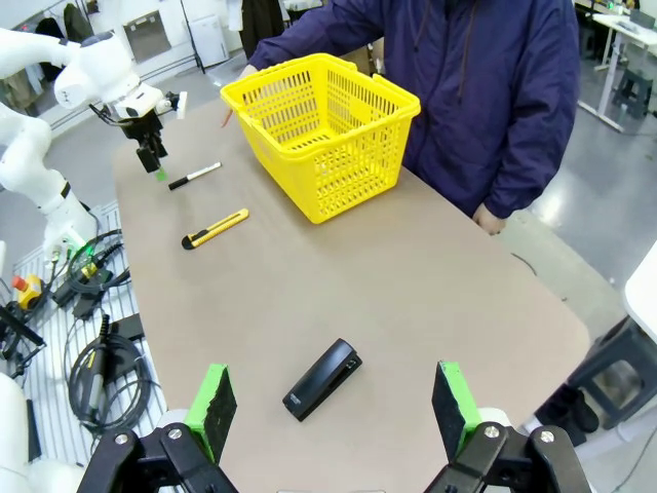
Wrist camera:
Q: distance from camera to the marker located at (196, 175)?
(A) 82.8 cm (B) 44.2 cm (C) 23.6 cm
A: A
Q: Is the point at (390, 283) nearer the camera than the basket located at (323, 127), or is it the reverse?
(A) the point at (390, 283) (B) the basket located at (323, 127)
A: A
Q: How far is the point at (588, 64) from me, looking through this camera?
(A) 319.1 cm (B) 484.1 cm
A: A
